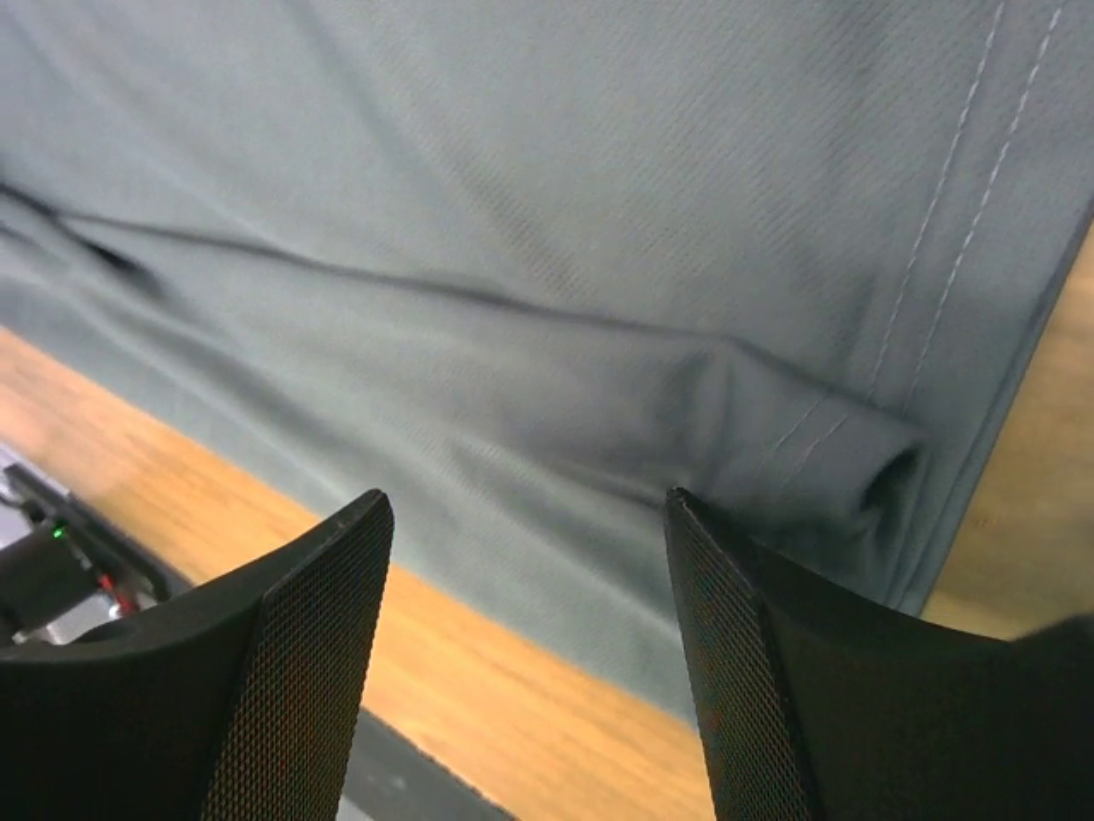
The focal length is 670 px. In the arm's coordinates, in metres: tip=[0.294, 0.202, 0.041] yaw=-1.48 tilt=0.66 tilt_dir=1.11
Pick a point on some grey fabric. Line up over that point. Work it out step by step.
Grey fabric: pixel (522, 265)
Where the gripper would land: (583, 449)
Gap right in the picture ≈ -0.017 m
Gap up in the picture ≈ 0.044 m
Picture right, in the arm's axes = (cos(yaw), sin(yaw)) = (cos(-1.48), sin(-1.48)) = (0.091, -0.996)
Picture up, in the arm's axes = (-sin(yaw), cos(yaw)) = (0.996, 0.091)
Move = gap right × picture right + gap up × picture up = -0.017 × (0.091, -0.996) + 0.044 × (0.996, 0.091) = (0.042, 0.021) m
Target = tip + move = (0.294, 0.202) + (0.042, 0.021) = (0.336, 0.223) m
Length of the move = √(0.042² + 0.021²) = 0.047 m
Already lined up (within 0.02 m)? 0.047 ≥ 0.02, so no
